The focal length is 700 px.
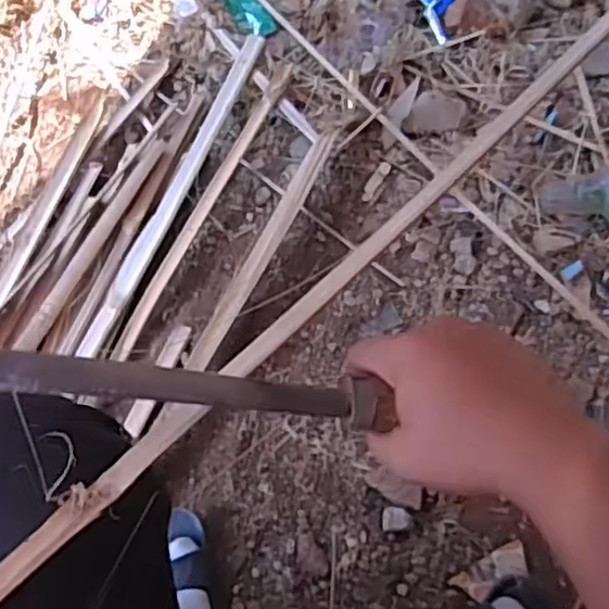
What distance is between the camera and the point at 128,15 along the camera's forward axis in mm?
1094

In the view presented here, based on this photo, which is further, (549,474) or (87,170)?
(87,170)

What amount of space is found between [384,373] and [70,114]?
84.8 centimetres

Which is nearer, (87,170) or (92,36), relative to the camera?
(87,170)

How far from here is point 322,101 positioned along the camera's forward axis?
1007 mm

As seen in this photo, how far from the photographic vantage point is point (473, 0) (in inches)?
39.27

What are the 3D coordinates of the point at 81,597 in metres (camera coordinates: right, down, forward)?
(-0.121, 0.159, 0.394)

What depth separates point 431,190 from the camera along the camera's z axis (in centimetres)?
44.6

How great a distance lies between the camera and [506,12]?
101.1 cm

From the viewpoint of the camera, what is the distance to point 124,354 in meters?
0.85

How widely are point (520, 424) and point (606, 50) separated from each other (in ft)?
2.79

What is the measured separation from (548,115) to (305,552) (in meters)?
0.67

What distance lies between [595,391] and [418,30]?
567mm

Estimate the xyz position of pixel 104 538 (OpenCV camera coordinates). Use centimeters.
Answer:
(-11.4, 13.3, 41.1)

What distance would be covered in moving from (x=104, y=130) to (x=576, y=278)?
0.69m

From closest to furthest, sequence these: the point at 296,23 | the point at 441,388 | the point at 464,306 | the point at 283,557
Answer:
the point at 441,388 < the point at 283,557 < the point at 464,306 < the point at 296,23

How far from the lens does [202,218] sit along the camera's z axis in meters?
0.93

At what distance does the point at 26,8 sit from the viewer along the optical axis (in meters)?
1.10

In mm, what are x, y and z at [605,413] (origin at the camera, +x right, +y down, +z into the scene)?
(342, 122, 825)

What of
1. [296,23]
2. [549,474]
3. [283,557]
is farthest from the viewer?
[296,23]

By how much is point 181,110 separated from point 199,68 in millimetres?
78

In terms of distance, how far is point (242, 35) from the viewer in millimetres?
1043

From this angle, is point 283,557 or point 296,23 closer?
point 283,557
